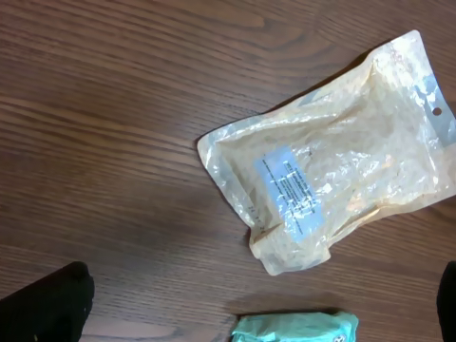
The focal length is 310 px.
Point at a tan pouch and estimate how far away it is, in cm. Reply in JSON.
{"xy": [340, 185], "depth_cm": 26.4}
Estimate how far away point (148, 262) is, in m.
0.26
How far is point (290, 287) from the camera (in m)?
0.29
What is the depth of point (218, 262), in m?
0.28
